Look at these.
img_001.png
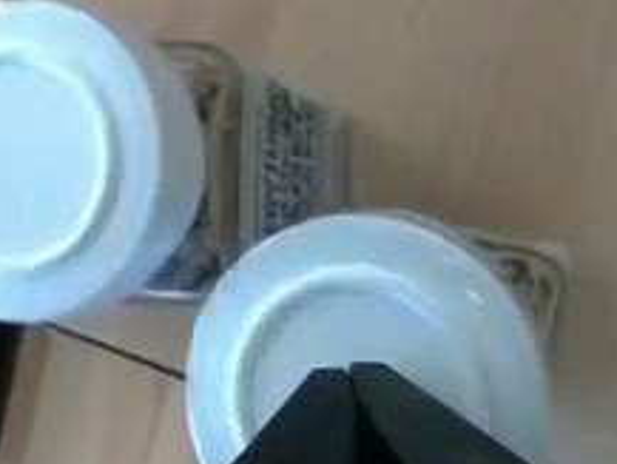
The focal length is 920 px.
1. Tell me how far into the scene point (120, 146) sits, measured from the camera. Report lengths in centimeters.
11.8
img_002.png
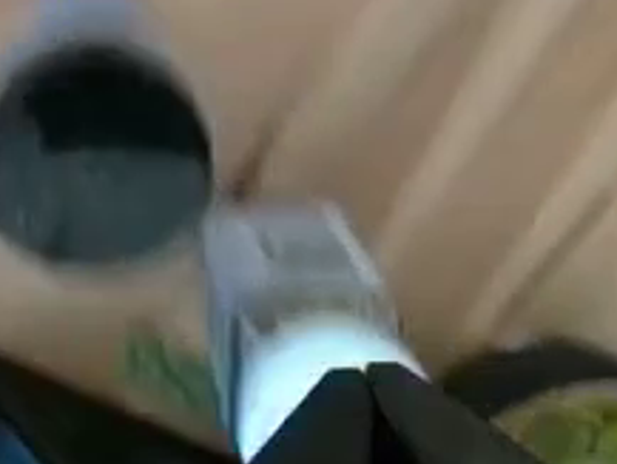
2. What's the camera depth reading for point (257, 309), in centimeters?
22.5
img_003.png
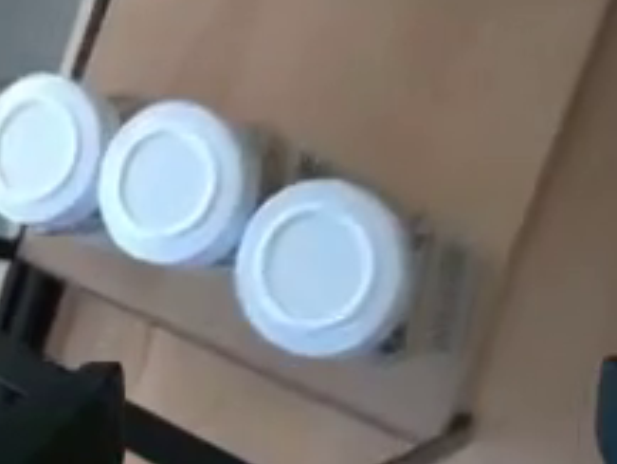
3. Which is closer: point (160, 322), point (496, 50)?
point (496, 50)
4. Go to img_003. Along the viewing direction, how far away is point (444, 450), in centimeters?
34.6
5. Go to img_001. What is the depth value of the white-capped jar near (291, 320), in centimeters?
11.3
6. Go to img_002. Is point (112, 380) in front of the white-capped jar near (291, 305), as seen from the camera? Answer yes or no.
no
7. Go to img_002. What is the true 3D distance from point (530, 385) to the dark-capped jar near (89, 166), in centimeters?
16.9
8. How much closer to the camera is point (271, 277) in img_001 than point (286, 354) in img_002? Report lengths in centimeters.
9.2
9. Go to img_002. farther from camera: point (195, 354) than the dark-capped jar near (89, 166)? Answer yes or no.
yes
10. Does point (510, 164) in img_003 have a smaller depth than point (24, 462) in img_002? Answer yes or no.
no
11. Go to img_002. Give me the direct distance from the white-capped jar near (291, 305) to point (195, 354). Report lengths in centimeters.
10.0
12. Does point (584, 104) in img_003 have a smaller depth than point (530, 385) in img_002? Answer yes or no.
no
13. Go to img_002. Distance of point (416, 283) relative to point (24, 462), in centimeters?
14.2
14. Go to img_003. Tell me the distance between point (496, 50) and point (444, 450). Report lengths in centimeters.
14.8
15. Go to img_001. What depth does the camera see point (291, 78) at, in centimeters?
22.2
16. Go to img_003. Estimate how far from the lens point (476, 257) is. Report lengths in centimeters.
32.3
